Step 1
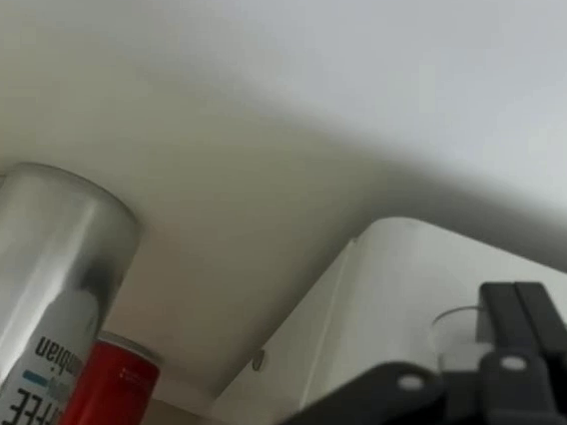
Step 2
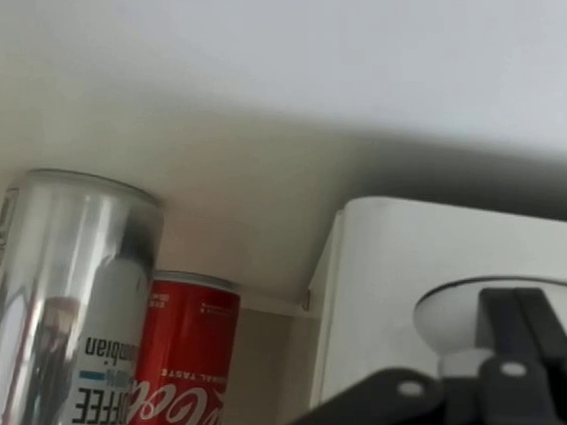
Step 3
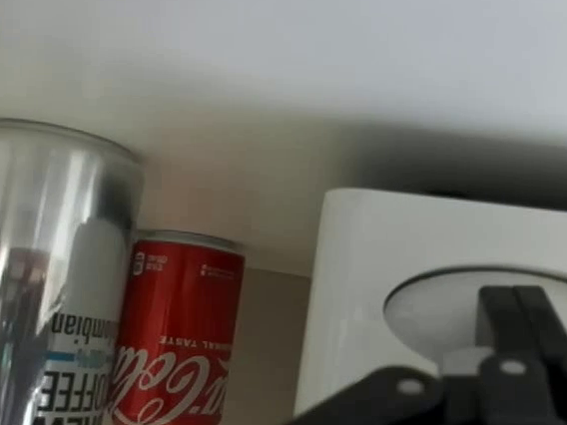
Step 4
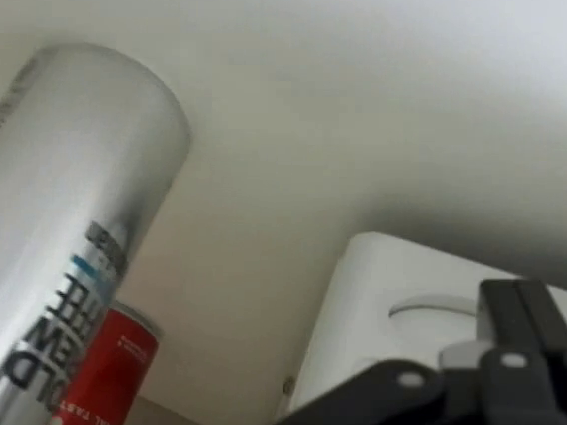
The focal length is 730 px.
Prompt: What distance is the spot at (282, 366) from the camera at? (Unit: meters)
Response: 0.399 metres.

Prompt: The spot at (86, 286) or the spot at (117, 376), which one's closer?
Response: The spot at (86, 286).

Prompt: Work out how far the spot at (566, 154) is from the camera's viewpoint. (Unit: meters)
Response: 0.203 metres.

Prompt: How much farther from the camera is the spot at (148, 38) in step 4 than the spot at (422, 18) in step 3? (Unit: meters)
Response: 0.104 metres.

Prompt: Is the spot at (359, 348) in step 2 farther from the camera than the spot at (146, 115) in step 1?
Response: No.

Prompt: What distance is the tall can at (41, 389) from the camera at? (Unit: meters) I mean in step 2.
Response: 0.249 metres.

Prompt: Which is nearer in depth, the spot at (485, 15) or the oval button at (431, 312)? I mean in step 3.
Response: The spot at (485, 15).

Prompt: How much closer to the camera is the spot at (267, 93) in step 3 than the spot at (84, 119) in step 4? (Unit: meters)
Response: 0.050 metres.

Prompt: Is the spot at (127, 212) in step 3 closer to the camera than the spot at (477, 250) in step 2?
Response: No.

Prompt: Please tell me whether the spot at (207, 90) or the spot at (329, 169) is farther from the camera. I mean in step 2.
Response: The spot at (329, 169).

